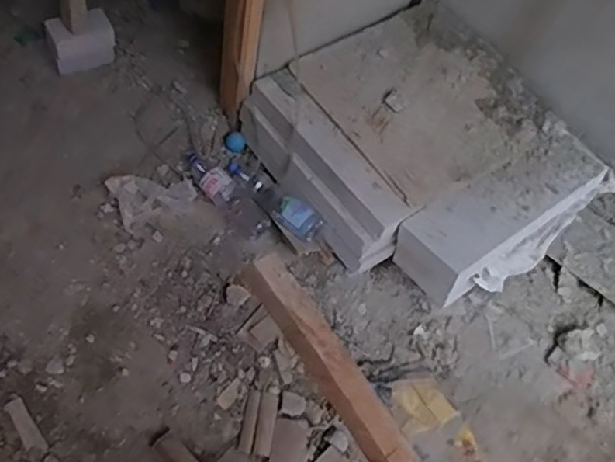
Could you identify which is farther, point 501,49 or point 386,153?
point 501,49

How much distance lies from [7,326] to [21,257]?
0.681 ft

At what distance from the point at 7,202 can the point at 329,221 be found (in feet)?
3.11

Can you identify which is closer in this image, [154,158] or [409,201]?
[409,201]

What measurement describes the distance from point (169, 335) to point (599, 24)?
141.6cm

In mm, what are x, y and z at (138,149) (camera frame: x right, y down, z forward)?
(-533, -256, 1824)

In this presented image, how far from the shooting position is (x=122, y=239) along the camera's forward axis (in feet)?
5.45

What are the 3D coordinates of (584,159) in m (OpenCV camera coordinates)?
(0.754, -0.198, 1.729)

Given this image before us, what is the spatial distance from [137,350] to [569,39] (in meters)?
1.47

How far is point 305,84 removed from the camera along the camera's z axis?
1.73 meters

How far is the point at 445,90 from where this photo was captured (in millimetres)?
1823

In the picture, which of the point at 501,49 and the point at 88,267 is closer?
the point at 88,267

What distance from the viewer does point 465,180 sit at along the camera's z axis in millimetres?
1681

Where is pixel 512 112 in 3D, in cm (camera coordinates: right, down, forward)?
(59.0, -34.5, 180.3)

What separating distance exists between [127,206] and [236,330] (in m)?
0.48

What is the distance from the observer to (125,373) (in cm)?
146.5

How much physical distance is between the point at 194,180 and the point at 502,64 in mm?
1007

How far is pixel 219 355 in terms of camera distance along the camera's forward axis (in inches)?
60.82

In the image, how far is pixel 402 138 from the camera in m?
1.72

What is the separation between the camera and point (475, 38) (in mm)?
1918

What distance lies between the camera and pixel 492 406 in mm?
1575
